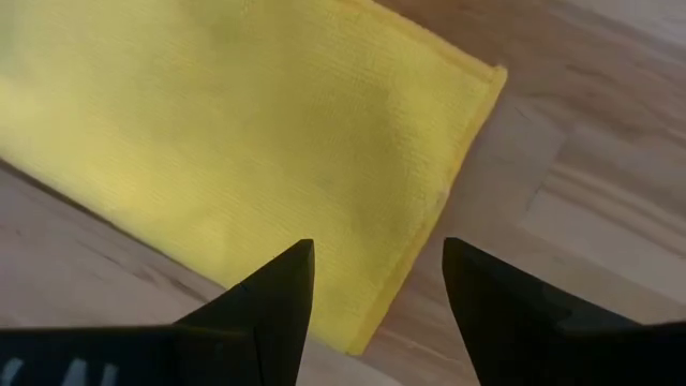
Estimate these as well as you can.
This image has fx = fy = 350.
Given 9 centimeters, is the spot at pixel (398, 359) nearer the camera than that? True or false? False
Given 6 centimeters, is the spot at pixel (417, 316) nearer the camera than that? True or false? False
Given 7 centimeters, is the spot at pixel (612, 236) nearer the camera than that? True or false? False
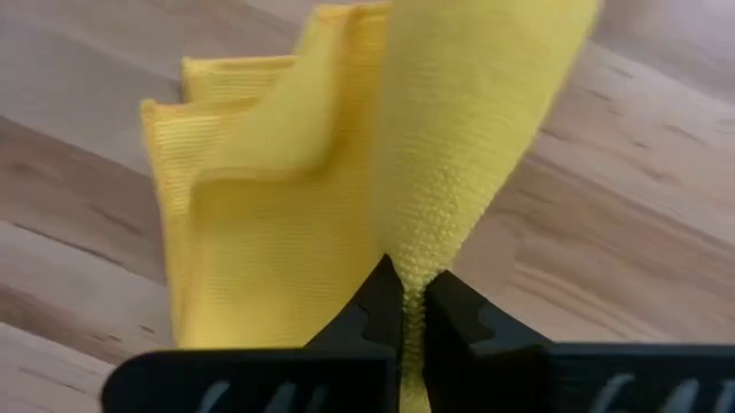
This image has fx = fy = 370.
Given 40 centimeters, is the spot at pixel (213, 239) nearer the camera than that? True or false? True
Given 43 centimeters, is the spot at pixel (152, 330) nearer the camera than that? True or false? True
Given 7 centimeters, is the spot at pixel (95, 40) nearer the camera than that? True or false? False
